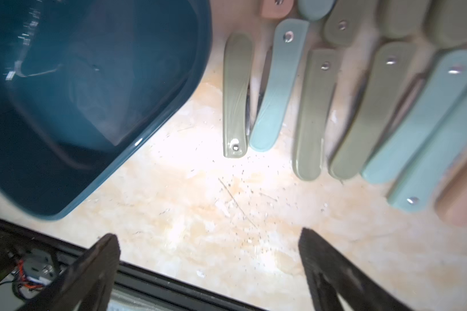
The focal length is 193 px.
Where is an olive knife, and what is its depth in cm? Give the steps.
Pixel: (234, 96)
Edges: (222, 94), (247, 96)
Size in the image = √((247 − 222)² + (96 − 94)²) = 25 px
Actual size ≈ 2.1 cm
Distance = focal length × actual size ÷ size in the image = 193 × 2.1 ÷ 25 = 16.2 cm
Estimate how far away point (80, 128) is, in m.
0.21
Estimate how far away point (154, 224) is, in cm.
24.4
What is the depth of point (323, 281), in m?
0.08
